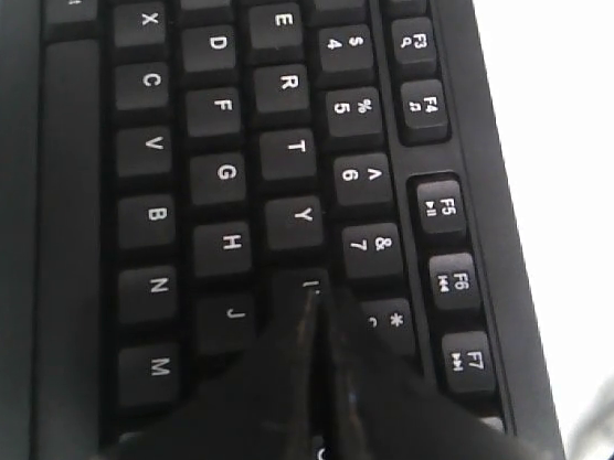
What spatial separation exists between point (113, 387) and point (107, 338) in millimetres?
12

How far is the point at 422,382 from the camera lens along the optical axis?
78 millimetres

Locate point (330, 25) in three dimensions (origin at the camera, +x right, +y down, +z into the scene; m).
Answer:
(0.007, -0.058, 0.153)

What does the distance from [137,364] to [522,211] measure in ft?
0.374

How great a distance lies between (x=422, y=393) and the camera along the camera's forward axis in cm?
7.5

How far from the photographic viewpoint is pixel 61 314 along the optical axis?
0.138 meters

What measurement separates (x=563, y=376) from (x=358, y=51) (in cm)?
10.6

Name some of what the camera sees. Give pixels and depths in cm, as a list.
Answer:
- keyboard [215,171]: 14.3 cm

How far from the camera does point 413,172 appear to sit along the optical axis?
145 millimetres

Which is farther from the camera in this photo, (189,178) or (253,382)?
(189,178)

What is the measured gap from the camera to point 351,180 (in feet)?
0.464

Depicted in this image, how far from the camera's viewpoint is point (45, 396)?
135mm

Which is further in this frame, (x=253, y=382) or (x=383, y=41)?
(x=383, y=41)

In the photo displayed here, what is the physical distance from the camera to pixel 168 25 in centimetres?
15.4

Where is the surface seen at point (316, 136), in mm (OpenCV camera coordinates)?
(3, -26, 147)

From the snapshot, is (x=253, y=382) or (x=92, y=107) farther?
(x=92, y=107)

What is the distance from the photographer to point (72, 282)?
140 millimetres

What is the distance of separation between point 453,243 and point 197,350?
69 millimetres
